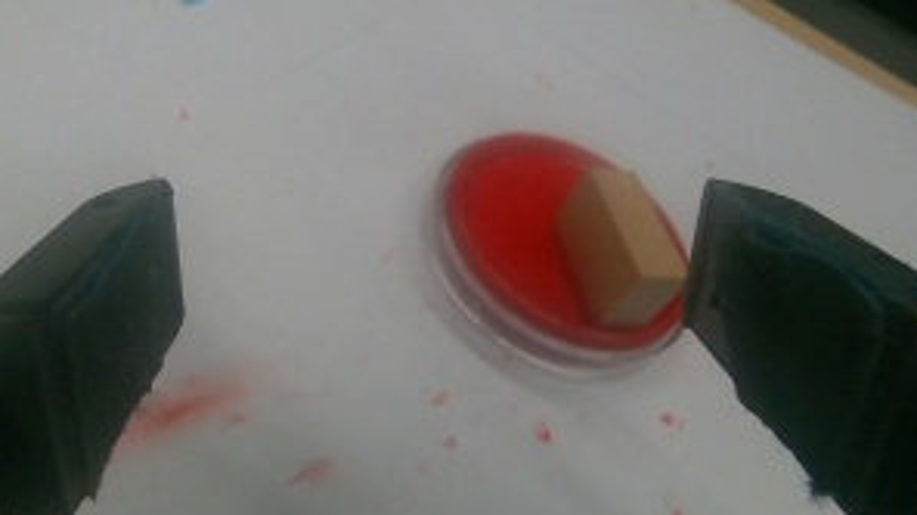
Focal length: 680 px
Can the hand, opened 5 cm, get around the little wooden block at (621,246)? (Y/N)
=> Y
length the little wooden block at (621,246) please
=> close to 3.9 cm
